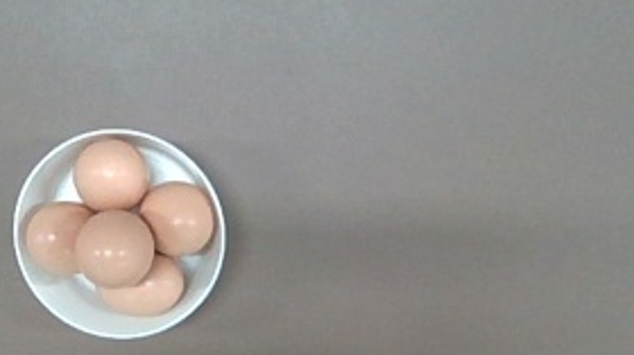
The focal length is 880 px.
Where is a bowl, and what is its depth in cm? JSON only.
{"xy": [69, 297], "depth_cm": 51.2}
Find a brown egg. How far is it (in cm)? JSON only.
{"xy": [180, 218], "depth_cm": 48.1}
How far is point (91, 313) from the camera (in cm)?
51.4
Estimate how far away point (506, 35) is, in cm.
50.0
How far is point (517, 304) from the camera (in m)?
0.539
